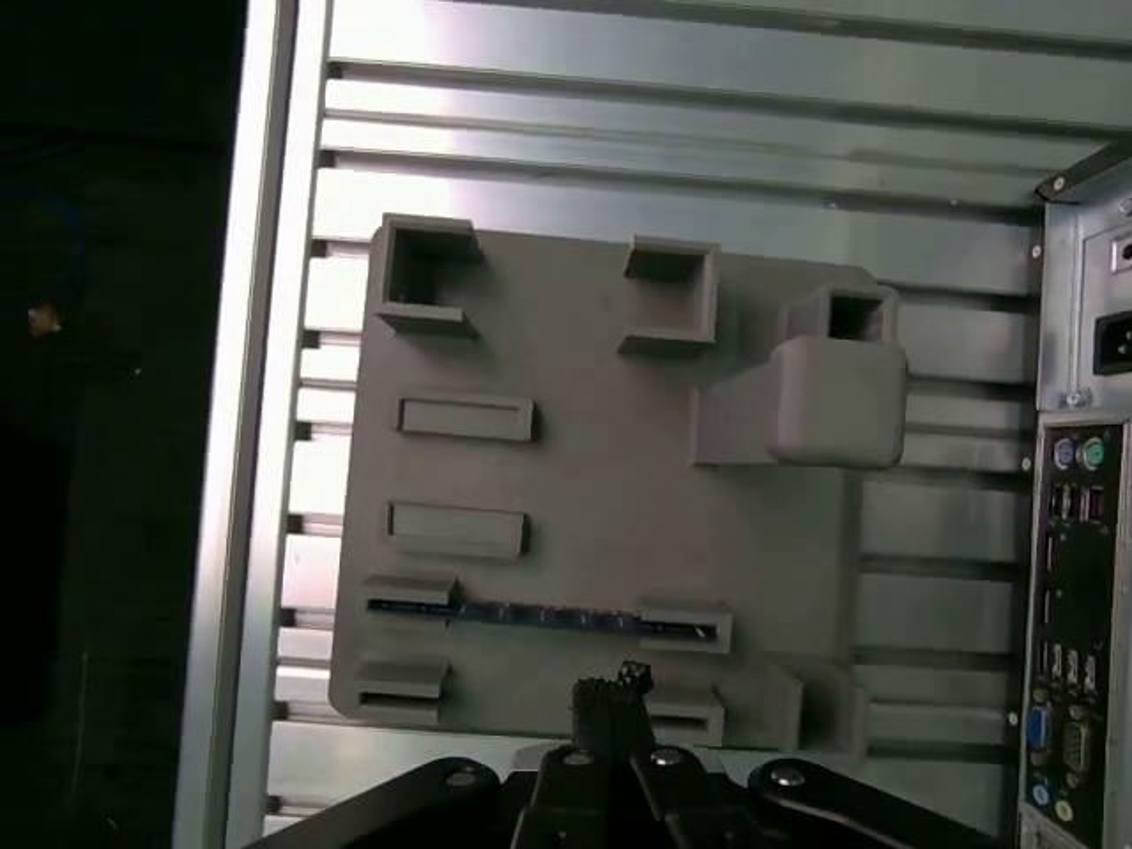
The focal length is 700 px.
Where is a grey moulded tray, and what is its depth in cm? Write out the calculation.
Position in the image: (611, 443)
Opposite edges: (351, 466), (858, 514)
Size in the image = sqrt((858 - 351)**2 + (514 - 466)**2) = 509 px
Actual size ~ 21.6 cm
Depth = focal length * actual size / size in the image = 700 * 21.6 / 509 = 29.7 cm
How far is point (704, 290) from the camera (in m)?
0.262
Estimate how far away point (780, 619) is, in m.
0.295
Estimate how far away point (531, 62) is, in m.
0.308
